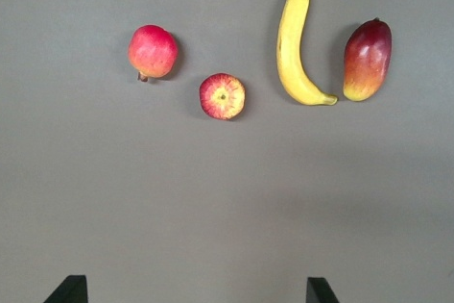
The apple at column 222, row 89 is roughly 7 cm across.
The apple at column 222, row 89 is at a depth of 57 cm.
Along the camera's viewing axis, the banana is 58 cm out.
